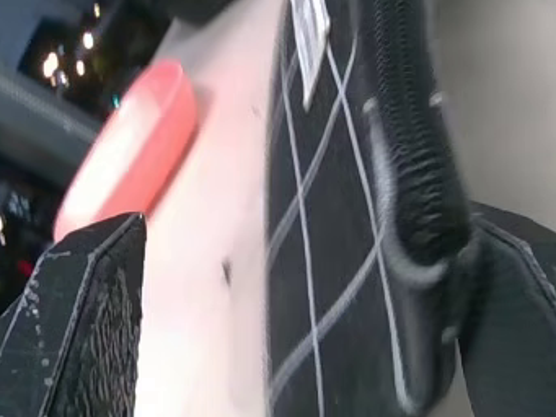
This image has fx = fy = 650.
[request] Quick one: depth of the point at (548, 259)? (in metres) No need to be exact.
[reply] The point at (548, 259) sits about 0.08 m away.
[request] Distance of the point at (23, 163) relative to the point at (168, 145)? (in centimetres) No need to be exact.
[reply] That's roughly 52 cm.
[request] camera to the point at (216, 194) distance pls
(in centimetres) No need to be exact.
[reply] The depth is 34 cm.
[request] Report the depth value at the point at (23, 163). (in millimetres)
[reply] Close to 831 mm.
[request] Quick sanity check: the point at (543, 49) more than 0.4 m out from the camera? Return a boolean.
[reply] False
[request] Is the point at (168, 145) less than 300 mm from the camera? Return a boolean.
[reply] False
